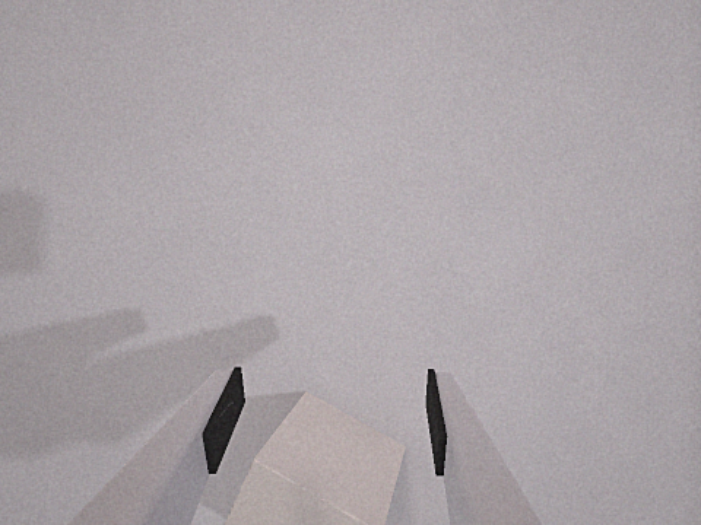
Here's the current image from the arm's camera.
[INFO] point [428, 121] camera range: 17.6 cm
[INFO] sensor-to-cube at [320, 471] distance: 17.4 cm
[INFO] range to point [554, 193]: 16.9 cm
